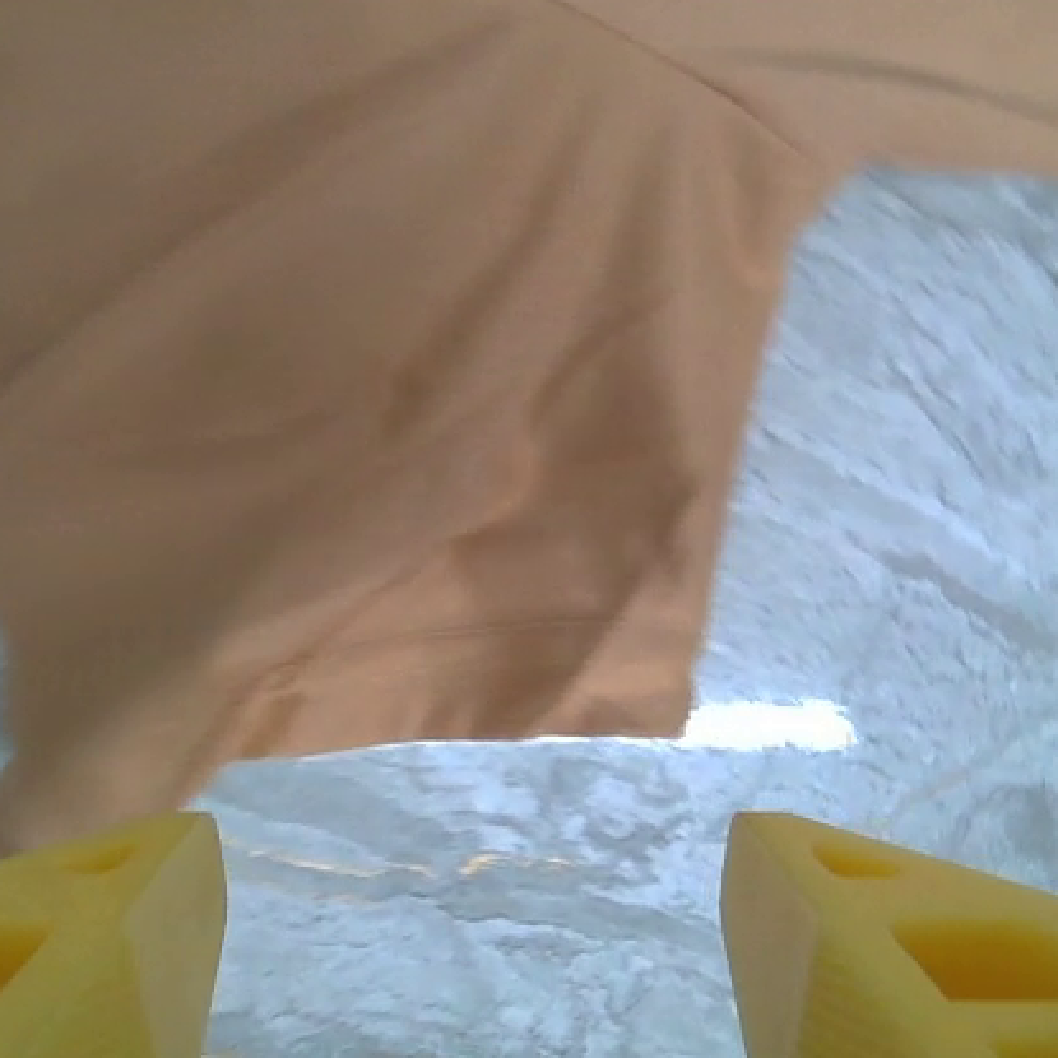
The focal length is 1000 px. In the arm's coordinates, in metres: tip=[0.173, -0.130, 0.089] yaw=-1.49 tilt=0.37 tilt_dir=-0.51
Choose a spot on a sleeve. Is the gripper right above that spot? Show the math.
Sleeve: pixel (370, 493)
Where the gripper would land: (377, 642)
Offset right in the picture ~ -0.001 m
Offset up in the picture ~ 0.025 m
Picture right, in the arm's axes = (cos(yaw), sin(yaw)) = (cos(-1.49), sin(-1.49)) = (0.081, -0.997)
Picture up, in the arm's axes = (-sin(yaw), cos(yaw)) = (0.997, 0.081)
Move = offset right * picture right + offset up * picture up = -0.001 * (0.081, -0.997) + 0.025 * (0.997, 0.081) = (0.025, 0.003) m
New position = tip + move = (0.173, -0.130) + (0.025, 0.003) = (0.198, -0.127) m
Distance to move = sqrt(0.025**2 + 0.003**2) = 0.025 m
Lined up (within 0.02 m)? 0.025 >= 0.02, so no
